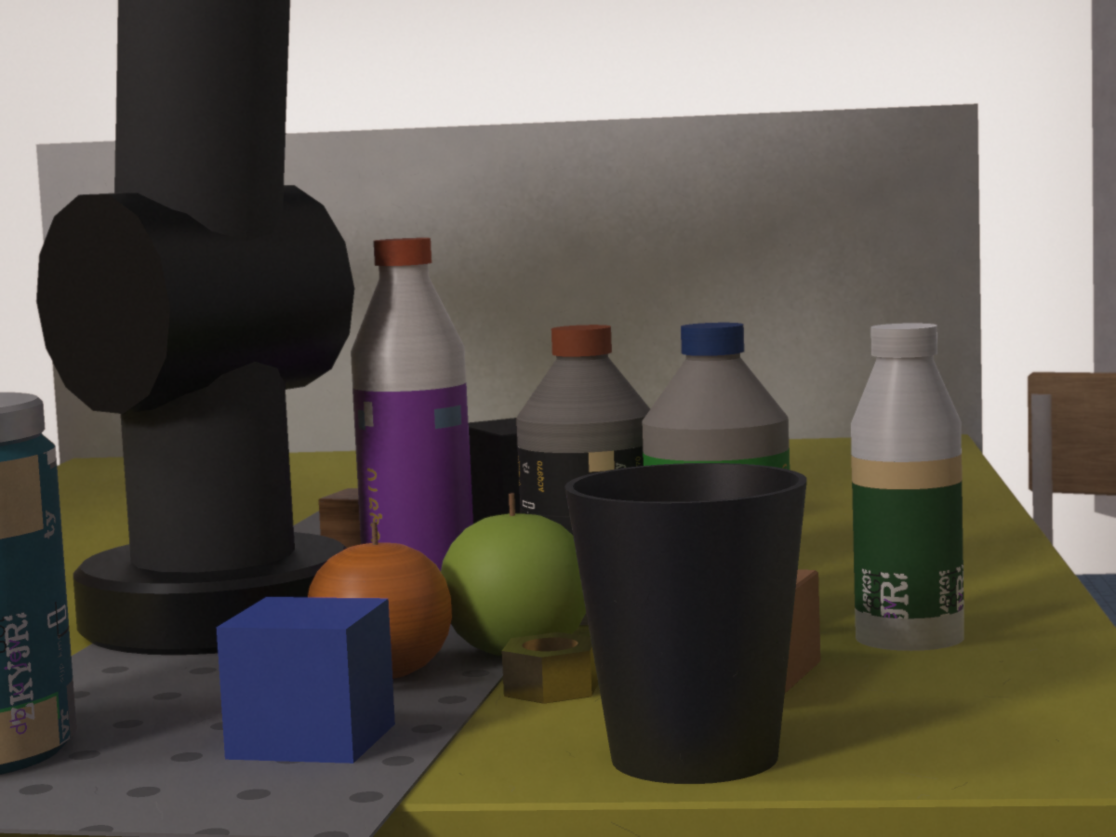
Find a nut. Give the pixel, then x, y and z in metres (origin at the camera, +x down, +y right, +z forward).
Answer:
(549, 668), at (0.106, -0.004, 0.843)

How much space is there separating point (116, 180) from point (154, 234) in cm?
6.2

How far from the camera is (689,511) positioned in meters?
0.701

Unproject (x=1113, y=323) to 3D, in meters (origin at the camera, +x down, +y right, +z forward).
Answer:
(-0.292, 1.704, 6.079)

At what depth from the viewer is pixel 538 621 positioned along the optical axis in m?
0.892

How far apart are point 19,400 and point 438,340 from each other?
28.6cm

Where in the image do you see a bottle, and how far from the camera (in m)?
(907, 498), 0.898 m

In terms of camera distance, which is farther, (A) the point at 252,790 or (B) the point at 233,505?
(B) the point at 233,505

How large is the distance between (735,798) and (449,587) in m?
0.231

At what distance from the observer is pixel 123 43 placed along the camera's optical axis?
943 millimetres

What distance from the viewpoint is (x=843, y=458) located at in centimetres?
147.2

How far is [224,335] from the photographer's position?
3.098 ft

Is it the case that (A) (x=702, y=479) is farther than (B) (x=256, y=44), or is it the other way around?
(B) (x=256, y=44)

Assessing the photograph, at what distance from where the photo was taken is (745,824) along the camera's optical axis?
706 mm

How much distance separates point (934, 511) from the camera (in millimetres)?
899

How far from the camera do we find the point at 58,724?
30.87 inches

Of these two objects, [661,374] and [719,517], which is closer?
[719,517]

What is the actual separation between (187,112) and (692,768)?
408mm

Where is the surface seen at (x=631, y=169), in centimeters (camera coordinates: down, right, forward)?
(-19.7, 5.8, 156.8)
